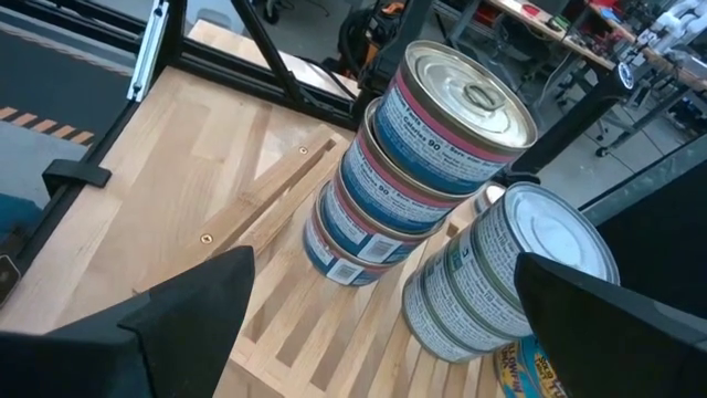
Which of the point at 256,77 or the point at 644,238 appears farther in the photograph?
the point at 644,238

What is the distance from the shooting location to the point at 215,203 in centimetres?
47.0

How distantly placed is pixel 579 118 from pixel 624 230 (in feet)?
2.48

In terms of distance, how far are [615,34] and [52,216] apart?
4.26 m

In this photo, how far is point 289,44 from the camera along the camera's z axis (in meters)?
2.50

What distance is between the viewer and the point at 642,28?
3.21 meters

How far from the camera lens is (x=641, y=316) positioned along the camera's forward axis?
2.65 inches

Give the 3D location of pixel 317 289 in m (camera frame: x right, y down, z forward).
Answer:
(-0.028, 0.065, 0.266)

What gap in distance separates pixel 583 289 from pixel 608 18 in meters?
4.34

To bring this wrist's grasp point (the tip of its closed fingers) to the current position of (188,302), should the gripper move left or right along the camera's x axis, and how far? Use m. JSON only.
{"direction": "left", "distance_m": 0.044}

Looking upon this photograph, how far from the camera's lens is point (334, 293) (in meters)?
0.27

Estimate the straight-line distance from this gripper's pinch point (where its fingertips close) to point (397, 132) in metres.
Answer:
0.09

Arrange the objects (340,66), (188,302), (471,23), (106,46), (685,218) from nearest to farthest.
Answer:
(188,302) < (106,46) < (685,218) < (340,66) < (471,23)

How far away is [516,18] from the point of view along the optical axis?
294.0 cm

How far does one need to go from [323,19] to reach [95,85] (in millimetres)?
1942

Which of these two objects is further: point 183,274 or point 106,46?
point 106,46

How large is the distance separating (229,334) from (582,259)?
213 millimetres

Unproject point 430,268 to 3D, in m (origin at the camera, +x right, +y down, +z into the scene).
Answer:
(0.055, 0.050, 0.267)

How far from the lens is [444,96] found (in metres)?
0.18

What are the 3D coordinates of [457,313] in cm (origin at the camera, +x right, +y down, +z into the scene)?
(6.8, 7.5, 23.9)

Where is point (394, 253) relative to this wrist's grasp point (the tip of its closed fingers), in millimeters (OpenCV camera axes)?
(15, 16, 127)

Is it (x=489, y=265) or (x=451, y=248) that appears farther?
(x=451, y=248)

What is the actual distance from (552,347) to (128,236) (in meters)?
0.43

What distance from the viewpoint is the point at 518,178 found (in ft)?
2.65

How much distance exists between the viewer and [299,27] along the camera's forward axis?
2711mm

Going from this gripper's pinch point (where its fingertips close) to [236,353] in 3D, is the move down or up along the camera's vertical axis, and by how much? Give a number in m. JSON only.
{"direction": "down", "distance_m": 0.074}

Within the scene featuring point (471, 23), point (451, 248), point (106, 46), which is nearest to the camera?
point (451, 248)
